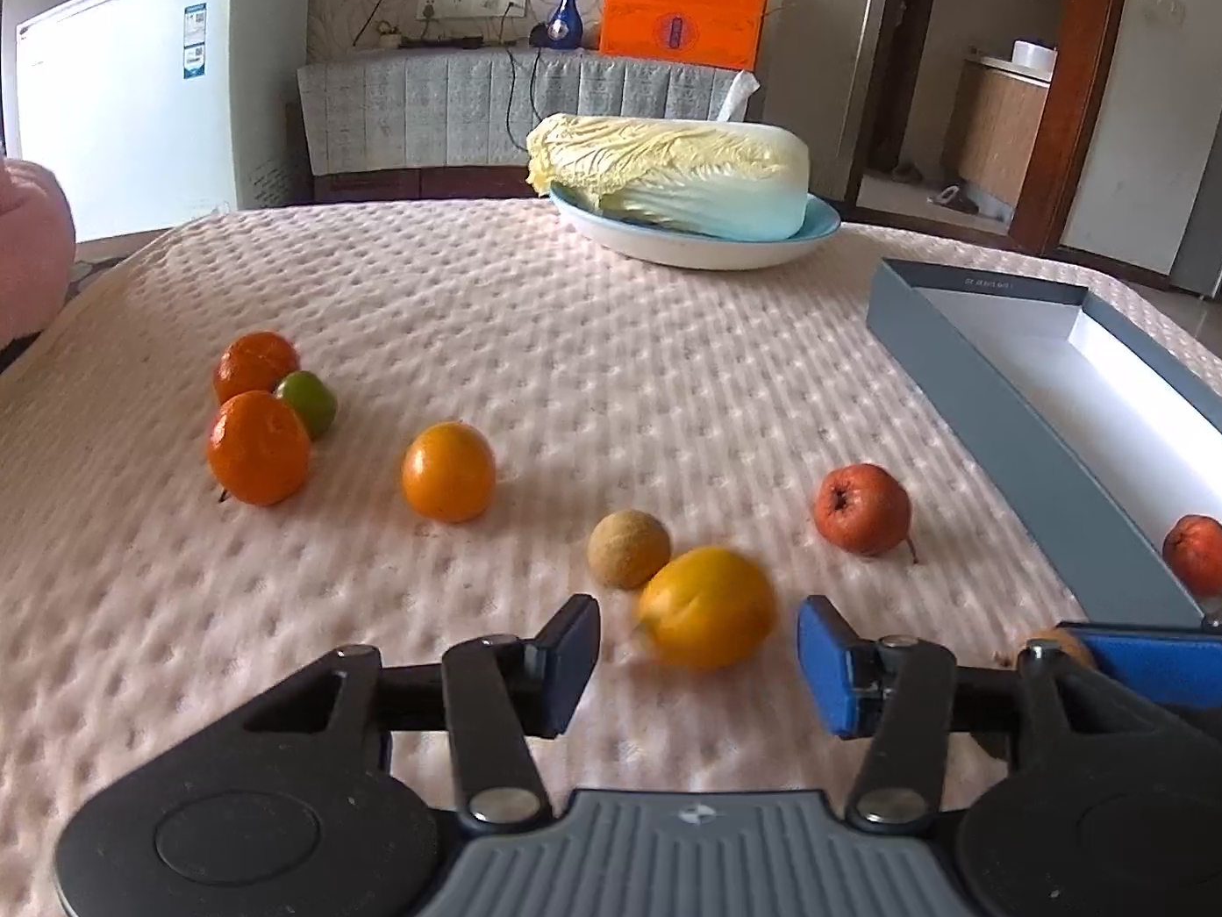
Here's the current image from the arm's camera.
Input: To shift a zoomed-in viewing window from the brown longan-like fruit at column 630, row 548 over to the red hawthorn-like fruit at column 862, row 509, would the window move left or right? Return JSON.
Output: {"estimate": "right"}
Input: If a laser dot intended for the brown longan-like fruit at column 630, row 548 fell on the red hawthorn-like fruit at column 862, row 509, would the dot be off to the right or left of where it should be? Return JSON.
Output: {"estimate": "right"}
